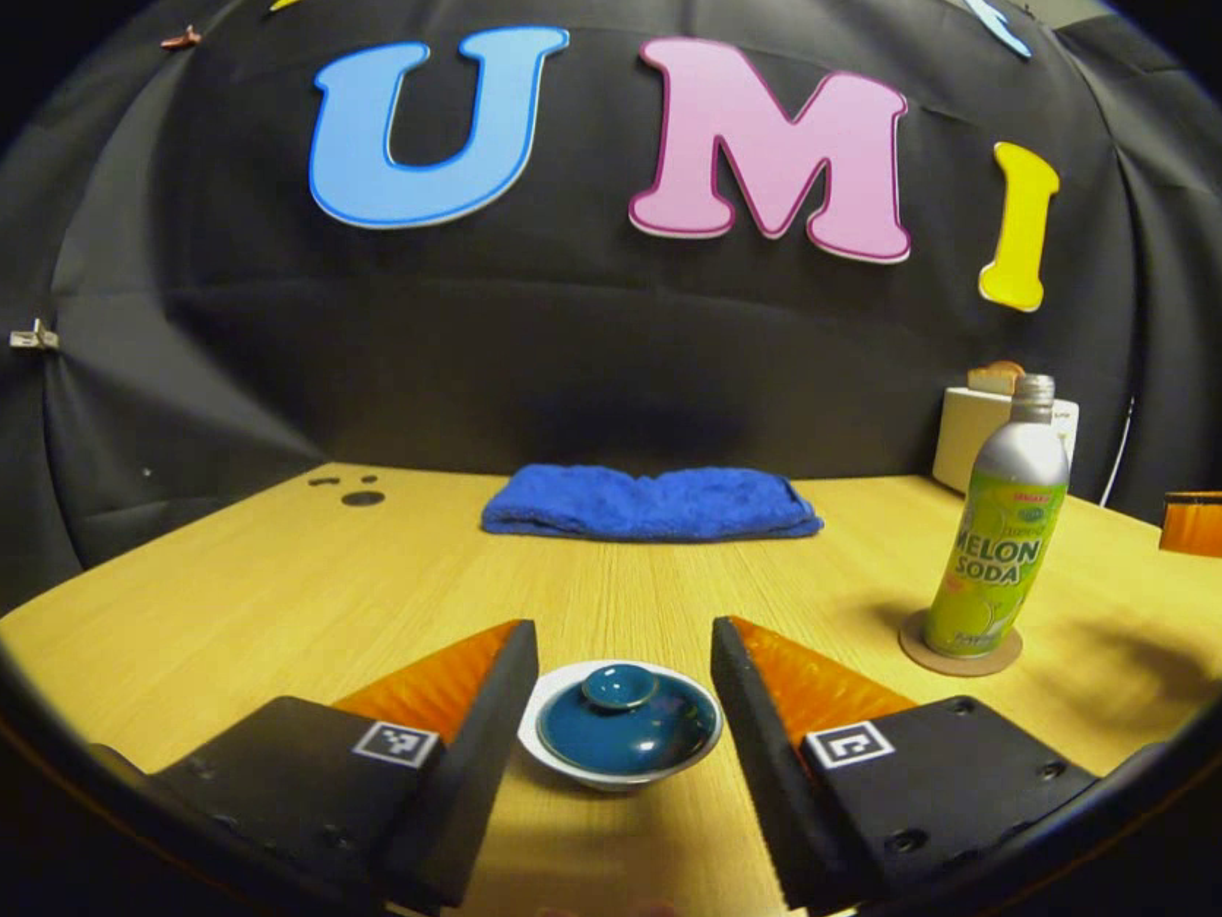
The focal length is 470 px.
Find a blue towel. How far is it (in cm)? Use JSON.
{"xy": [708, 503], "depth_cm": 46.7}
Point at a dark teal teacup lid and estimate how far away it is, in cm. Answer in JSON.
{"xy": [630, 723], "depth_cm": 11.8}
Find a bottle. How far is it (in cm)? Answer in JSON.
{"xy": [1019, 471], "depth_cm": 17.0}
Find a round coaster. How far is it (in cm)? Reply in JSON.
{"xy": [968, 669], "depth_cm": 17.8}
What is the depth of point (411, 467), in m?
0.60
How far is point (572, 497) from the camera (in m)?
0.47
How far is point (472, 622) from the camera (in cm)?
26.6
